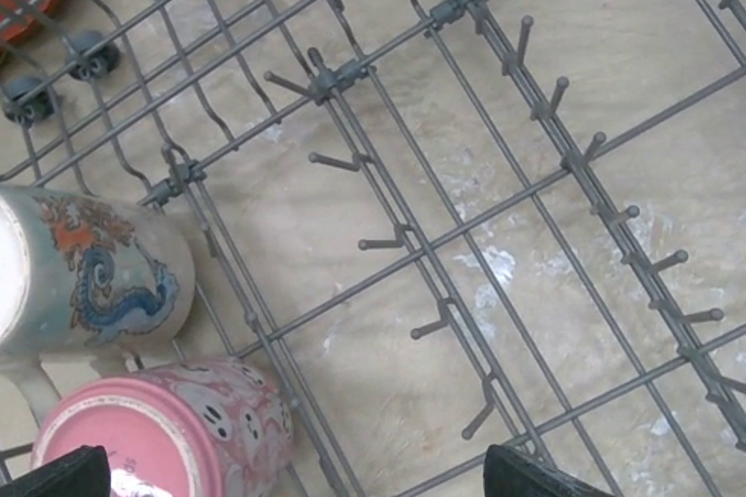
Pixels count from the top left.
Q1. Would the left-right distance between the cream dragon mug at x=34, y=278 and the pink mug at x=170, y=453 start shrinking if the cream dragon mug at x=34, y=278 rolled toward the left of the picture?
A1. no

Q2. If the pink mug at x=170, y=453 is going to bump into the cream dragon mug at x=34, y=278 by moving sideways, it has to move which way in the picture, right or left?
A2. left

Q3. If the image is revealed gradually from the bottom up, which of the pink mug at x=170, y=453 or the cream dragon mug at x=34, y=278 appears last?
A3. the cream dragon mug

